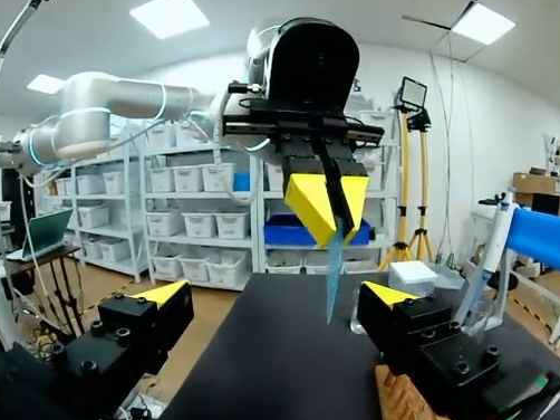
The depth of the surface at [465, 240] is 2.18 metres.
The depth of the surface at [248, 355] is 0.37 metres.
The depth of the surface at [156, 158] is 2.41 metres.
